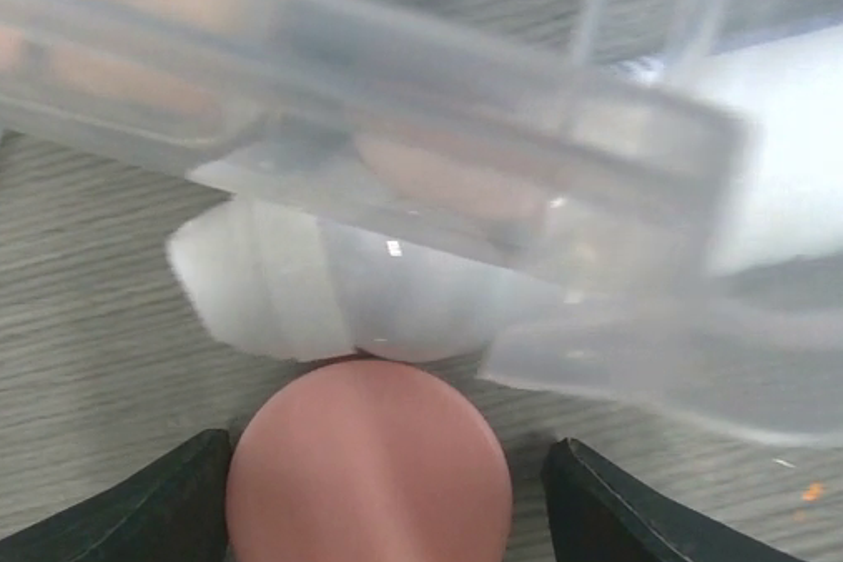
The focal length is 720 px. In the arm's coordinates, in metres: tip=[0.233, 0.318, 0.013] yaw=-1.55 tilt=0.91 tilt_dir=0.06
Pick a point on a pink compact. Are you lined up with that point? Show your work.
Pink compact: pixel (368, 509)
Spot straight below the gripper: (387, 456)
Error right in the image ≈ -0.002 m
Error up in the image ≈ -0.007 m
Image right, in the arm's axes = (cos(yaw), sin(yaw)) = (cos(-1.55), sin(-1.55)) = (0.021, -1.000)
Image up, in the arm's axes = (-sin(yaw), cos(yaw)) = (1.000, 0.021)
Move = error right × image right + error up × image up = -0.002 × (0.021, -1.000) + (-0.007) × (1.000, 0.021) = (-0.007, 0.002) m
Target = tip + move = (0.233, 0.318) + (-0.007, 0.002) = (0.226, 0.320) m
Distance to move = √((-0.007)² + 0.002²) = 0.007 m
Lined up (within 0.02 m)? 0.007 < 0.02, so yes
